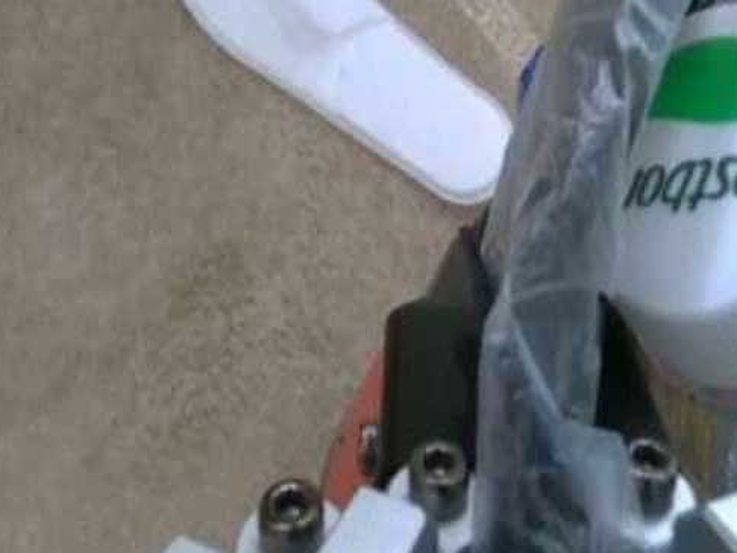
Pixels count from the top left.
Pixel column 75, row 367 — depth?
about 42.2 cm
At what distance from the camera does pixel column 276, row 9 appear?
about 54.1 cm
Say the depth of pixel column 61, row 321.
about 43.0 cm
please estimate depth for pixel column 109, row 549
about 38.8 cm
